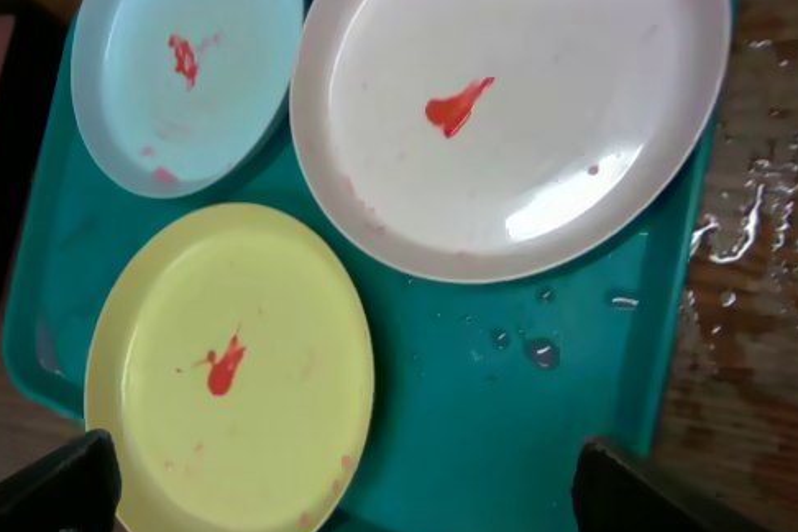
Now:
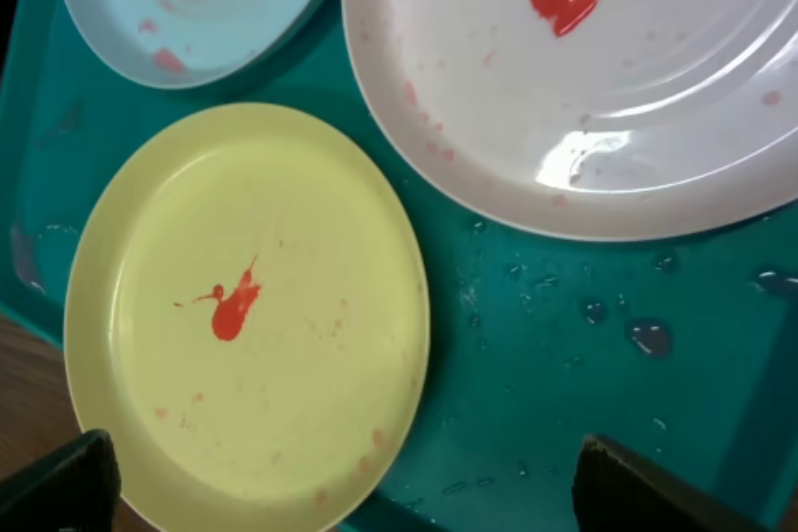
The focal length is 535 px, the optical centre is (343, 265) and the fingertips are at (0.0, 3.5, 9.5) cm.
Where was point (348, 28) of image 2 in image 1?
[297, 143]
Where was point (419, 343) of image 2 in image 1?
[368, 380]
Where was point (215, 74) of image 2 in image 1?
[202, 184]
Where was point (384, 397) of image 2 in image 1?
[348, 426]
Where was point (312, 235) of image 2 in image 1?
[283, 303]
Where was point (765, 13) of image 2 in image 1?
[579, 117]
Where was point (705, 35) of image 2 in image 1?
[545, 133]
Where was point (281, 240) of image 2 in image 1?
[260, 309]
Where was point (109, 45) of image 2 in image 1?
[117, 167]
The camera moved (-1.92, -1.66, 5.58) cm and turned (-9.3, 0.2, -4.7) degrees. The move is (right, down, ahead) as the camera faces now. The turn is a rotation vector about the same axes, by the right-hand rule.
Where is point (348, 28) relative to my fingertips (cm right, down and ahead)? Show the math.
In image 1: (297, 143)
Lens distortion: small
Corrected for the turn = (297, 143) rotated by (9.3, -0.2, 4.7) degrees = (307, 44)
Disparity in x = 307 - 348 = -41 px
Pixels from centre = 307 - 343 = -36 px
Depth = (focal length * move right - pixels from centre * move ahead) / disparity = (535 * (-1.92) - (-36) * 5.58) / (-41) = (-1027.2 - (-200.88)) / (-41) = -826.32 / (-41) = 20.2 cm
Right of the camera = (x - centre x) * depth / focal length = (348 - 343) * 20.2 / 535 = 0.2 cm
Down from the camera = (y - centre y) * depth / focal length = (28 - 265) * 20.2 / 535 = -8.9 cm
From the fingertips = (right, down, depth) - fingertips = (0.2, -8.9, 20.2) - (0.0, 3.5, 9.5) = (0.2, -12.4, 10.7) cm
Would closing now pinch that exact spot? no
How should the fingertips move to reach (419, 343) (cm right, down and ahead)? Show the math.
In image 1: (368, 380)
Lens distortion: small
Corrected for the turn = (368, 380) rotated by (9.3, -0.2, 4.7) degrees = (360, 293)
Disparity in x = 360 - 419 = -59 px
Pixels from centre = 360 - 343 = 17 px
Depth = (focal length * move right - pixels from centre * move ahead) / disparity = (535 * (-1.92) - 17 * 5.58) / (-59) = (-1027.2 - 94.86) / (-59) = -1122.06 / (-59) = 19.0 cm
Right of the camera = (x - centre x) * depth / focal length = (419 - 343) * 19.0 / 535 = 2.7 cm
Down from the camera = (y - centre y) * depth / focal length = (343 - 265) * 19.0 / 535 = 2.8 cm
From the fingertips = (right, down, depth) - fingertips = (2.7, 2.8, 19.0) - (0.0, 3.5, 9.5) = (2.7, -0.7, 9.5) cm
Would closing now pinch that exact spot? no
